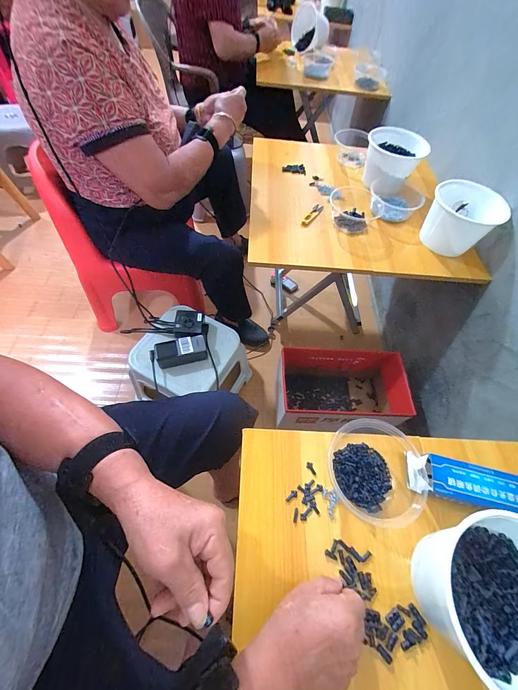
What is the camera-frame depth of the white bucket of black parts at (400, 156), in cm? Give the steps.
Edges: (387, 126), (387, 195)
Physical size across the line of sight ~ 20.6 cm
Size in the image = 195 - 126 = 69 px
Focal length ~ 290 px
Distance = focal length * physical size / size in the image = 290 * 20.6 / 69 = 86.6 cm
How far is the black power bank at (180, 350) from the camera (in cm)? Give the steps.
Edges: (155, 357), (206, 345)
Physical size across the line of sight ~ 14.0 cm
Size in the image = sqrt((206 - 155)**2 + (357 - 345)**2) = 52 px
Distance = focal length * physical size / size in the image = 290 * 14.0 / 52 = 78.1 cm
